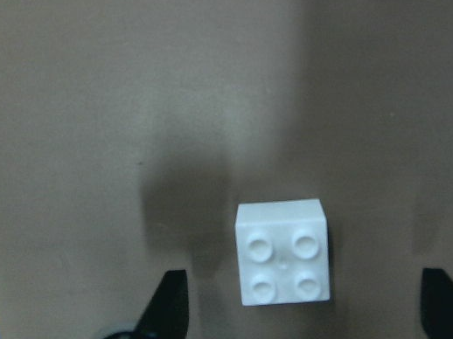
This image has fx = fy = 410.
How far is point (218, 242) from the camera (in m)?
0.16
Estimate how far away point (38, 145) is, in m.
0.15
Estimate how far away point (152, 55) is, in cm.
14.6
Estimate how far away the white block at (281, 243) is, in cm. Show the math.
Real size ~ 3.6 cm
Endpoints: (279, 202), (286, 302)
Size in pixels = sqrt((286 - 279)**2 + (302 - 202)**2) = 100 px
Distance from the camera = focal length * real size / size in pixels = 410 * 3.6 / 100 = 14.8 cm
